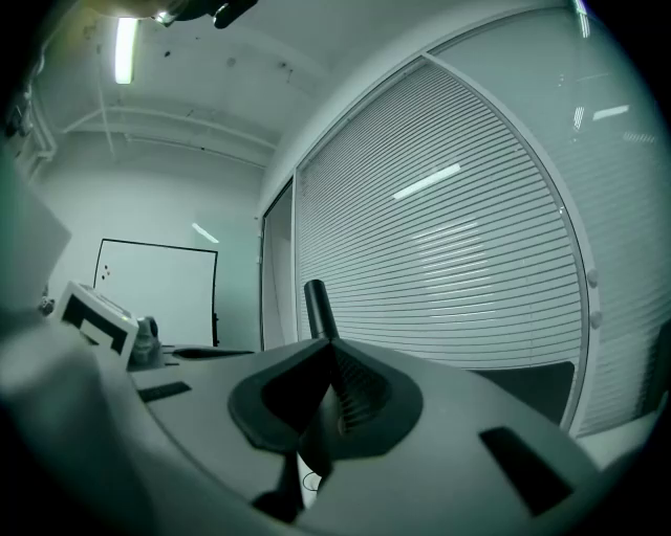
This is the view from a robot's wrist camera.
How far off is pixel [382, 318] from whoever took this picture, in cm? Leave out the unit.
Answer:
55.6
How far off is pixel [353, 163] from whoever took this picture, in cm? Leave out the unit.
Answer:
73.9
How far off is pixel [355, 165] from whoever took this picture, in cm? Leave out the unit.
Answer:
72.8
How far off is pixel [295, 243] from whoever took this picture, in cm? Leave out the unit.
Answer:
108.1
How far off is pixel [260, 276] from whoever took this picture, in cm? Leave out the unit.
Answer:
172.6
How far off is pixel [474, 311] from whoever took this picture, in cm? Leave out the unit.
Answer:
33.6
